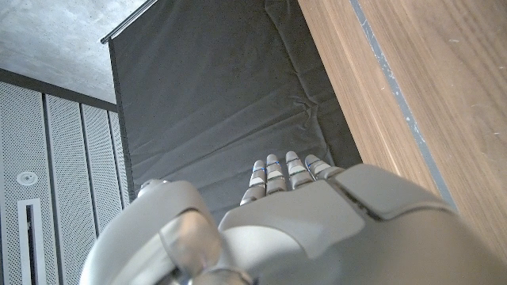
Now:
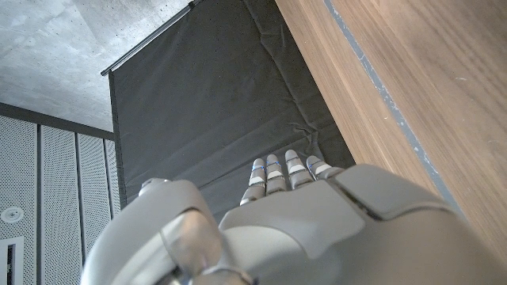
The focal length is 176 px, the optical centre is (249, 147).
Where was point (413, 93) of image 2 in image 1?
[409, 60]
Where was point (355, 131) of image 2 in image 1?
[354, 104]
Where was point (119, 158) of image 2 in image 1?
[122, 128]
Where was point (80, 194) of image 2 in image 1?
[88, 163]
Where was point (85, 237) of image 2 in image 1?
[95, 202]
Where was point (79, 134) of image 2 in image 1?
[83, 104]
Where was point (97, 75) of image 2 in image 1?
[97, 43]
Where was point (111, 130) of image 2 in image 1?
[114, 101]
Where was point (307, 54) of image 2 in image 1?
[312, 22]
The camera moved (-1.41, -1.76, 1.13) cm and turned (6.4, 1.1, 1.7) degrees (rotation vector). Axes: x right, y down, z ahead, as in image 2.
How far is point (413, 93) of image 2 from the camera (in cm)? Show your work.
In image 1: (409, 60)
Lens distortion: small, but non-square pixels can throw off triangulation
Depth by eye ≈ 21.9 cm
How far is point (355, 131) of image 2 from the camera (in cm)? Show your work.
In image 1: (354, 104)
Lens distortion: small
Corrected for the turn = (354, 104) rotated by (-6.4, -1.1, -1.7) degrees = (346, 122)
Shift in x = 346 − 355 = -9 px, too small to triangulate
Depth by eye ≈ 42.4 cm
